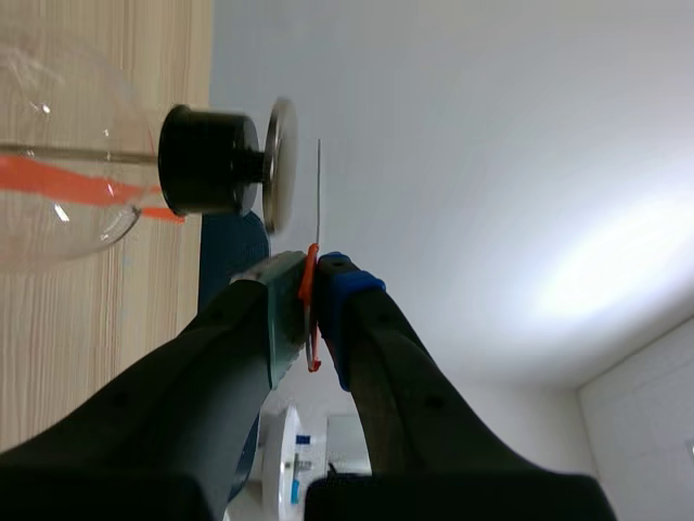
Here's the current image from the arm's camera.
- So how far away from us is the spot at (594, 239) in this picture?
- It's about 144.8 cm away.
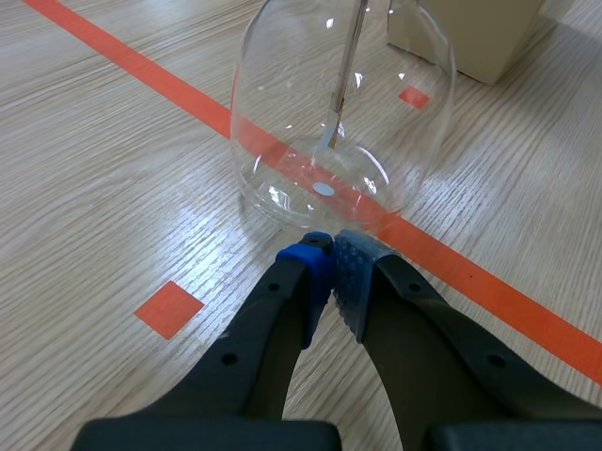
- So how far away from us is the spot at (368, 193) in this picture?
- It's about 20.1 cm away.
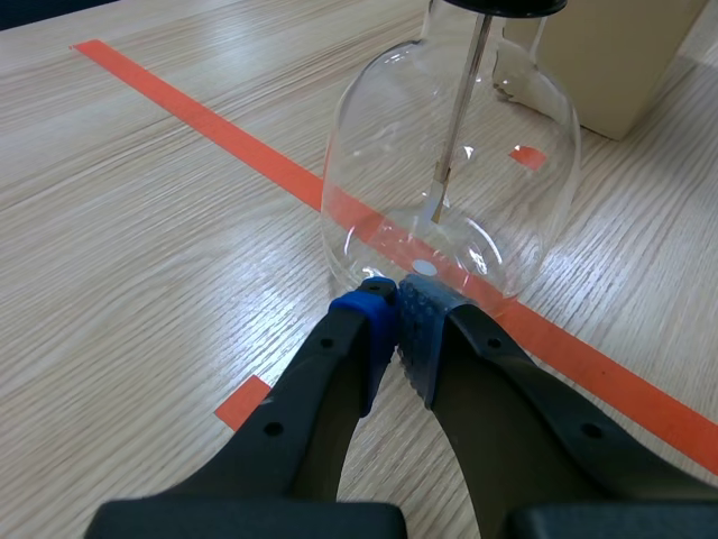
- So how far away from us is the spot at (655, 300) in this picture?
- It's about 20.1 cm away.
